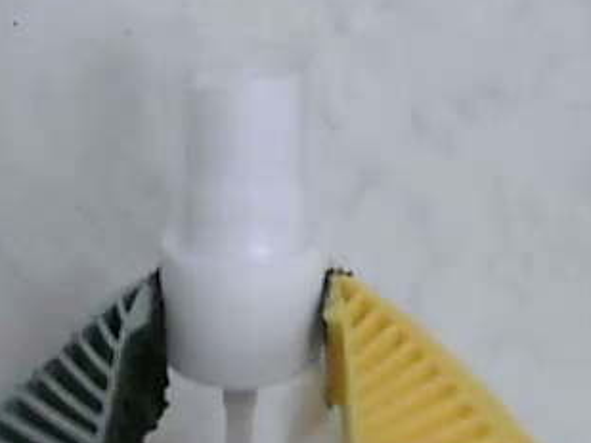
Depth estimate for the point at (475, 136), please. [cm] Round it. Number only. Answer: 17
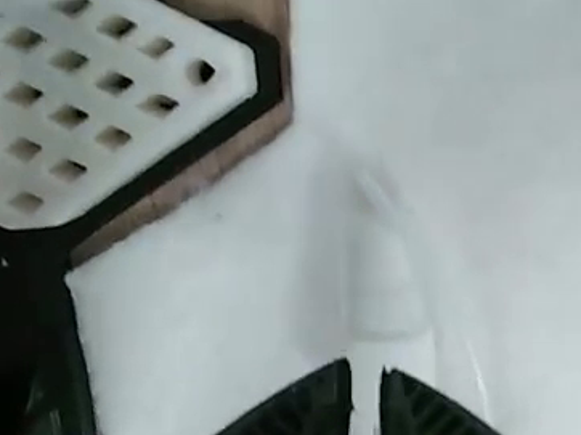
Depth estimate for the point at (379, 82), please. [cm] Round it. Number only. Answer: 15
